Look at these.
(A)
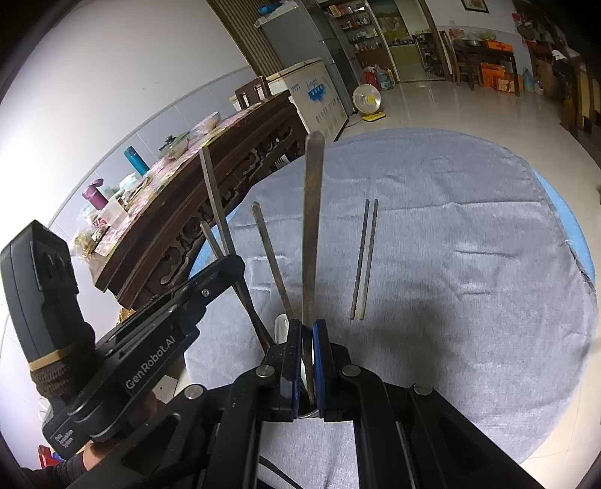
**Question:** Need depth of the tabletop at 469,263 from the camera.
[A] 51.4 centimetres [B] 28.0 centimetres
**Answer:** B

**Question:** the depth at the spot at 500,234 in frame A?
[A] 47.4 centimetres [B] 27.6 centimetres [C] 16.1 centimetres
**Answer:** B

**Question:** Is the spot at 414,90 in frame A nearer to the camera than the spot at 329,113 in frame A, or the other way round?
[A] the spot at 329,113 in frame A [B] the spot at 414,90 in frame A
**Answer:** A

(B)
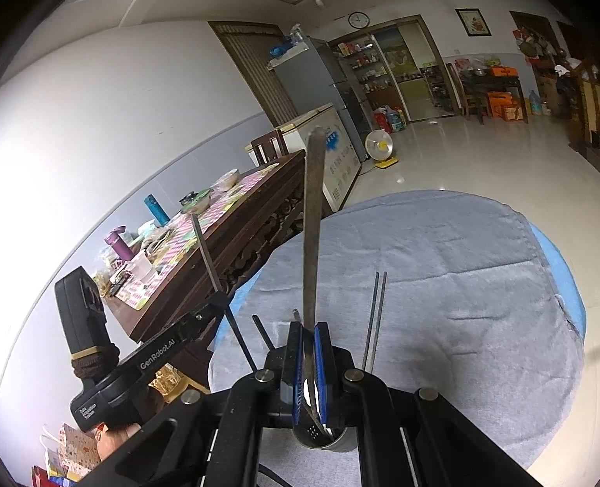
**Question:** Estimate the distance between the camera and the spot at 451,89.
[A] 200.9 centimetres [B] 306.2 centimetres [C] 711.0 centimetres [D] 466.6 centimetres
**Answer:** B

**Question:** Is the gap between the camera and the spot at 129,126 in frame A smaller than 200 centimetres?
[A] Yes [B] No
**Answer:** A

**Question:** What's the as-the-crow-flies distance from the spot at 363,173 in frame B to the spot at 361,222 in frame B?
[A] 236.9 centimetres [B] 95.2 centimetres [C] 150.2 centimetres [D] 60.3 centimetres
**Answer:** A

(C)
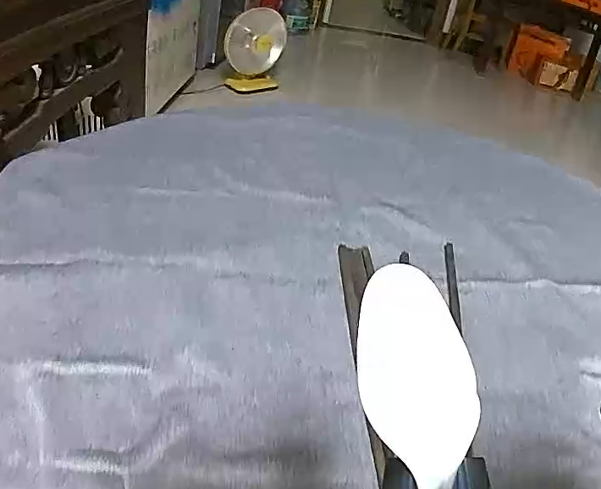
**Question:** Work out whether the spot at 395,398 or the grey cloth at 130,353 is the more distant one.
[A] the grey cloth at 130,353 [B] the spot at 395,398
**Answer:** A

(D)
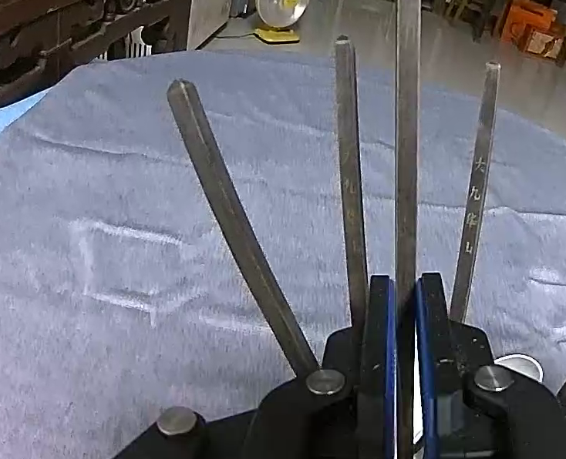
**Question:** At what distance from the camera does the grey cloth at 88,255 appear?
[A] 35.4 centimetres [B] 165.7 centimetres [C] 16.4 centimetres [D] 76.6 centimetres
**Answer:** A

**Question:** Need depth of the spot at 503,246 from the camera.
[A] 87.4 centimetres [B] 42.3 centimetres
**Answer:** B

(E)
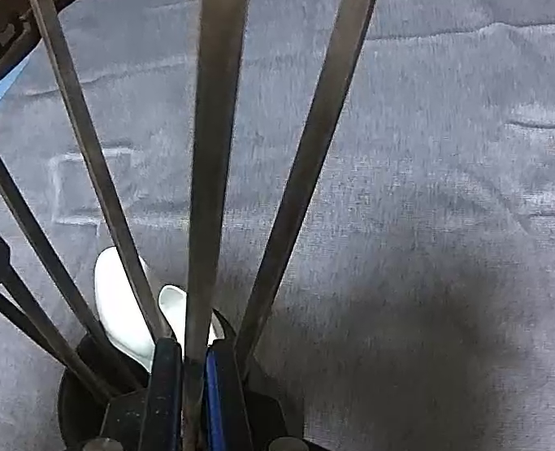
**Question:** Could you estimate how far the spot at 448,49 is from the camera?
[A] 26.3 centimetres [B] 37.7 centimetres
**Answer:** B

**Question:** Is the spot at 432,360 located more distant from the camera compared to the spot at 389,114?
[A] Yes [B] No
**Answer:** B

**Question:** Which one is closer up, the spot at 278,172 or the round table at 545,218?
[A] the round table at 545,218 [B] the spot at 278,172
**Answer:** A

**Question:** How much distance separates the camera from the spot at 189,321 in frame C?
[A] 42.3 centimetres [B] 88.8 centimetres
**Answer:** A

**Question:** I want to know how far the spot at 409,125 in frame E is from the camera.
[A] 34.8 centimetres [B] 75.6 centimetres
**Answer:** A

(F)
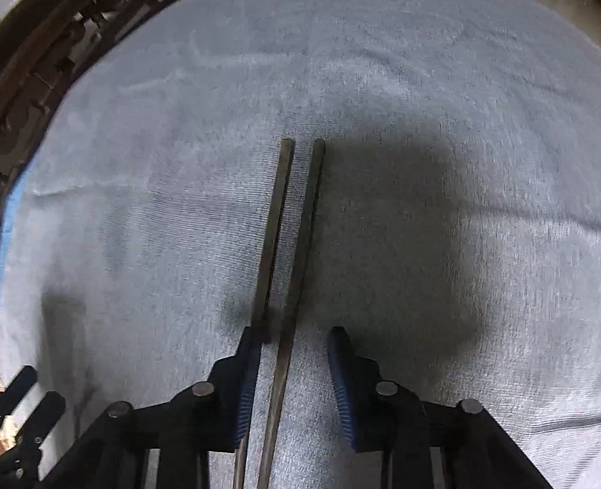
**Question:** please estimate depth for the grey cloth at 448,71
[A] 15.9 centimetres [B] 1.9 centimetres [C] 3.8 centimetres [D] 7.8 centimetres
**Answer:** A

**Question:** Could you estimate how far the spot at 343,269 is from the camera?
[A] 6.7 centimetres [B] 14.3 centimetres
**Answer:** B

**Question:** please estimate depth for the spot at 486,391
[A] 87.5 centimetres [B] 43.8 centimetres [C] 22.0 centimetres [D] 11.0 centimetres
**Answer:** D

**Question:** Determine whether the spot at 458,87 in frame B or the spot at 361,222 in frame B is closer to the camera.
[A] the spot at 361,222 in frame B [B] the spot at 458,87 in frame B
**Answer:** A

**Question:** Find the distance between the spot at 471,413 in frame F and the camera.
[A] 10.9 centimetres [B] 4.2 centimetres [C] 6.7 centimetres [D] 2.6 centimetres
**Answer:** C

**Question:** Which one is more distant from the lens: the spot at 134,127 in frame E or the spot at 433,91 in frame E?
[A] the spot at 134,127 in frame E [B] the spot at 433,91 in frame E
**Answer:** A

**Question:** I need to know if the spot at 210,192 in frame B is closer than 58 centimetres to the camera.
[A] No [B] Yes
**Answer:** A

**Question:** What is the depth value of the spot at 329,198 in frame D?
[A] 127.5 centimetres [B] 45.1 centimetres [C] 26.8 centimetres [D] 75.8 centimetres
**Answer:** B

